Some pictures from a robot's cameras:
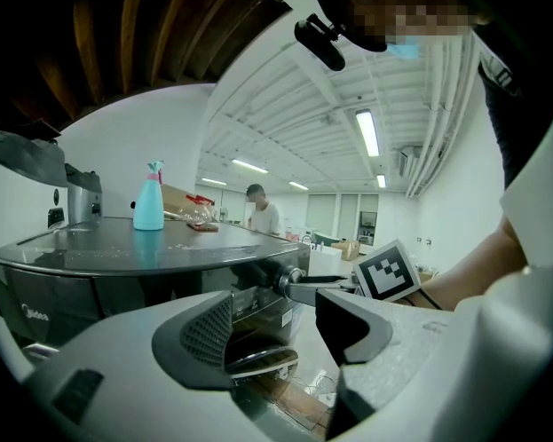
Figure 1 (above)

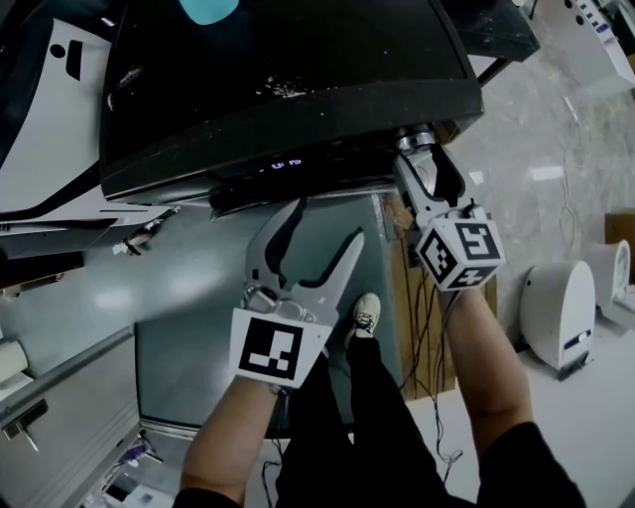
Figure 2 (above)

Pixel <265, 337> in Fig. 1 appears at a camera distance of 0.21 m.
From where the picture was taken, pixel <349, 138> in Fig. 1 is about 2.29 m away.
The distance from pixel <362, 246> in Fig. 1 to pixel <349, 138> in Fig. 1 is 4.11 m.
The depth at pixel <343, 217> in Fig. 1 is 5.08 m.
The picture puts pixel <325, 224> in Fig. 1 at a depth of 5.34 m.
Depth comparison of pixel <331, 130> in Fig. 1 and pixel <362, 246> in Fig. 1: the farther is pixel <362, 246> in Fig. 1.
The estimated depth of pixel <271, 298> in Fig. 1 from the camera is 0.22 m.
